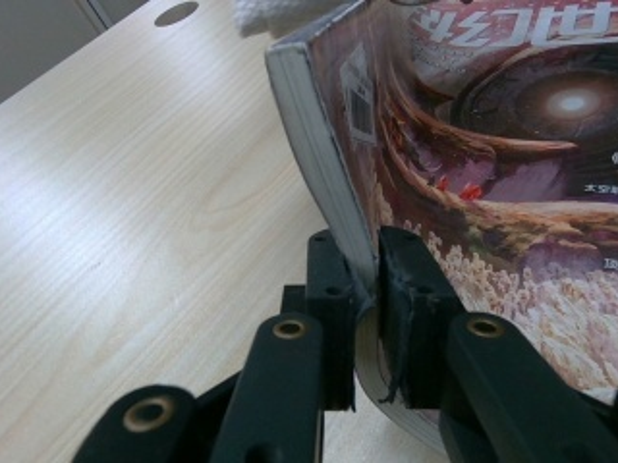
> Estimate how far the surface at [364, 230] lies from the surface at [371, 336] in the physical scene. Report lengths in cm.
roughly 2.5 cm
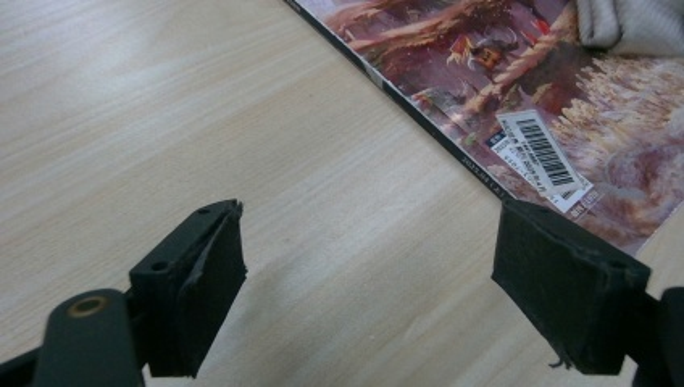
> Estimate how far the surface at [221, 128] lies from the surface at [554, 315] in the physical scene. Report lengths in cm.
roughly 13.1 cm
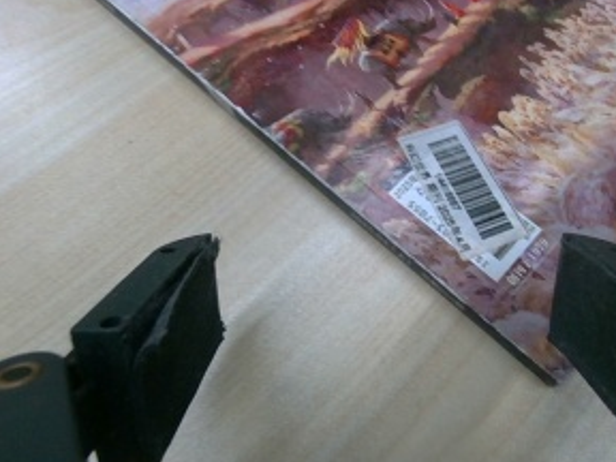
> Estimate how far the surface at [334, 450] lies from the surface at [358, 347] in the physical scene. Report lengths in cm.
roughly 2.3 cm
